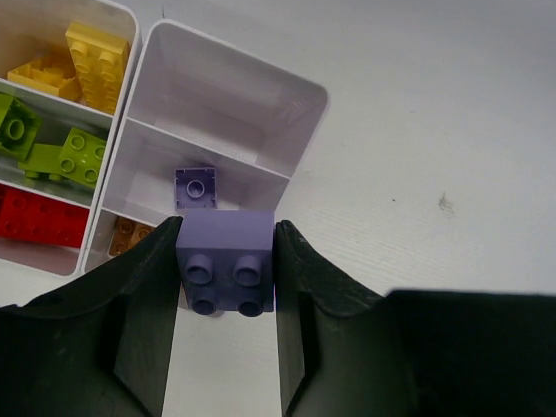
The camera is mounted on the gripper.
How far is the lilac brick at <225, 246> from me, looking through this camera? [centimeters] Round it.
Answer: It's 12 centimeters away.
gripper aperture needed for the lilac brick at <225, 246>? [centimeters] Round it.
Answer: I'd put it at 3 centimeters.
